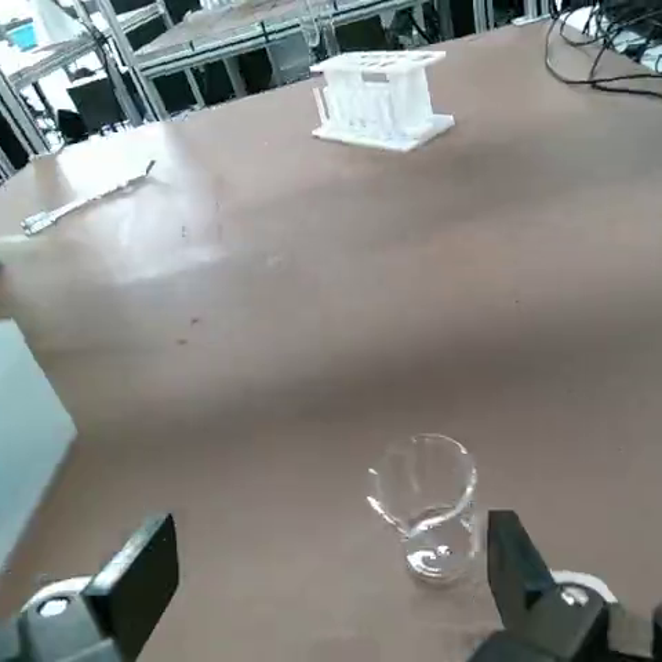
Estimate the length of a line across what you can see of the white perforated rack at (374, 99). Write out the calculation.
True span ~ 13.9 cm
Edge pixels: (382, 51), (382, 146)
Span in the image = 146 - 51 = 95 px
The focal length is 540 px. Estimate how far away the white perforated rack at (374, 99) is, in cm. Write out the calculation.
Distance = focal length * true span / span in the image = 540 * 13.9 / 95 = 79.0 cm
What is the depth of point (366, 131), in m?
0.765
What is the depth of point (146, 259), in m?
0.638
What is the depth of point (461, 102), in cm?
81.5
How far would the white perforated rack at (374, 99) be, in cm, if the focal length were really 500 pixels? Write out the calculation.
Distance = focal length * true span / span in the image = 500 * 13.9 / 95 = 73.2 cm
